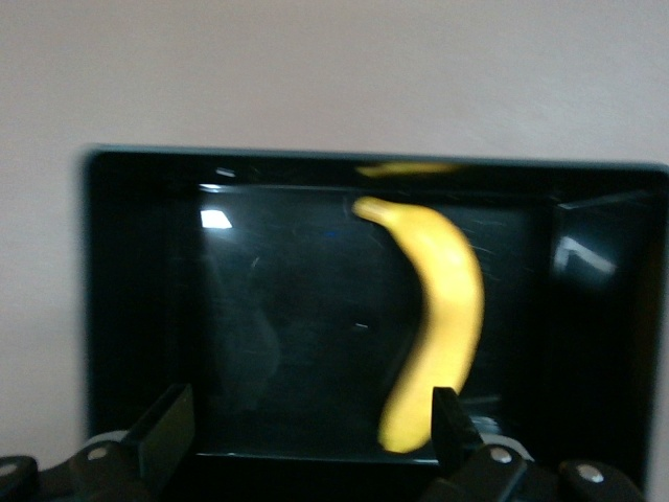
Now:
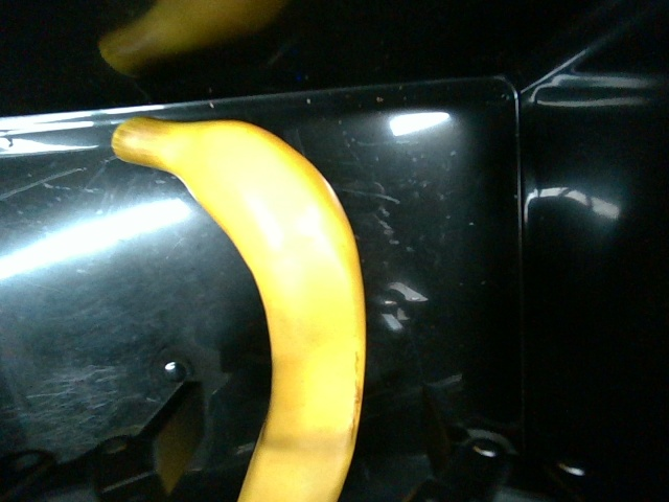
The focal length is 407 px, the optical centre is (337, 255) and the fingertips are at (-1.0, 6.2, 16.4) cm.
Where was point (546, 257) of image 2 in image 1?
[563, 289]
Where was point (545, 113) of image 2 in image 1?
[572, 214]
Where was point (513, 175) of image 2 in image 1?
[550, 245]
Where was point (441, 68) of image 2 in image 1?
[522, 191]
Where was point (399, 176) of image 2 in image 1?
[494, 240]
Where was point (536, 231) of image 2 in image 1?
[560, 274]
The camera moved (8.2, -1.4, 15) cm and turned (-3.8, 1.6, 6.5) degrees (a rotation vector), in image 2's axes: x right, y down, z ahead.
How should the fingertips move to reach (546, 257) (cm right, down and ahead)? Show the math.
In image 1: (563, 289)
Lens distortion: small
Without the rotation = (563, 289) rotated by (3.8, -1.6, -6.5) degrees = (549, 237)
Shift in y = 237 − 257 = -20 px
Pixels from centre = 237 − 255 = -18 px
Depth = (focal length × move down − pixels from centre × move ahead) / shift = (407 × (-1.4) − (-18) × 15) / (-20) = (-569.8 − (-270)) / (-20) = -299.8 / (-20) = 15.0 cm
Right of the camera = (x − centre x) × depth / focal length = (546 − 337) × 15.0 / 407 = 7.7 cm
Down from the camera = (y − centre y) × depth / focal length = (257 − 255) × 15.0 / 407 = 0.1 cm
From the fingertips = (right, down, depth) − fingertips = (7.7, 0.1, 15.0) − (-1.0, 6.2, 16.4) = (8.7, -6.1, -1.4) cm
Would closing now pinch that exact spot? no
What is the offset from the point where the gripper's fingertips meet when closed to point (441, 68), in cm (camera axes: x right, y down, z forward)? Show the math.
In image 1: (522, 191)
Lens distortion: small
Without the rotation = (522, 191) rotated by (3.8, -1.6, -6.5) degrees = (501, 144)
Shift in y = 144 − 68 = 76 px
Pixels from centre = 144 − 255 = -111 px
Depth = (focal length × move down − pixels from centre × move ahead) / shift = (407 × (-1.4) − (-111) × 15) / 76 = (-569.8 − (-1665)) / 76 = 1095.2 / 76 = 14.4 cm
Right of the camera = (x − centre x) × depth / focal length = (441 − 337) × 14.4 / 407 = 3.7 cm
Down from the camera = (y − centre y) × depth / focal length = (68 − 255) × 14.4 / 407 = -6.6 cm
From the fingertips = (right, down, depth) − fingertips = (3.7, -6.6, 14.4) − (-1.0, 6.2, 16.4) = (4.7, -12.8, -2.0) cm
Would closing now pinch that exact spot? no
